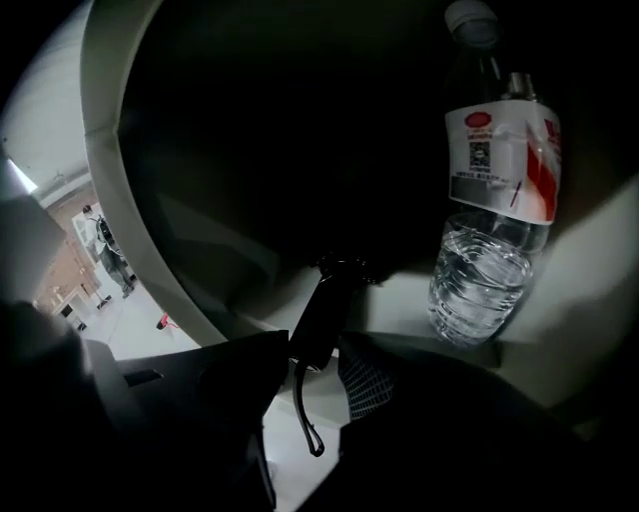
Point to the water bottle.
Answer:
(488, 250)

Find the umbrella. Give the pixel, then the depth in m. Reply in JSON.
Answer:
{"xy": [325, 310], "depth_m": 0.119}

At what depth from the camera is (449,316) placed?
0.09 m

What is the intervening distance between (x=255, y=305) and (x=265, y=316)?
26 mm

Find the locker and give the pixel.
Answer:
(110,150)

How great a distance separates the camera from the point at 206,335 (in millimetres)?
127

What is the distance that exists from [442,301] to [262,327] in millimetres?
178

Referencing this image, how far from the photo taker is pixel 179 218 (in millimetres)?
130

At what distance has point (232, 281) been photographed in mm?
197

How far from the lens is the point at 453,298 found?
8.4 cm

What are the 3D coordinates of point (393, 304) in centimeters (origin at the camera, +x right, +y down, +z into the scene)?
(8.2, 5.4, 15.1)

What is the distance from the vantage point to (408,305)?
144 mm

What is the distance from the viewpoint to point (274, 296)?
0.614 ft

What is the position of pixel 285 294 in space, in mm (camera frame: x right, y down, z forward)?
(-43, 50, 186)

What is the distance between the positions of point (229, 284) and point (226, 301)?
24 mm

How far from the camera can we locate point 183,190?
0.420ft
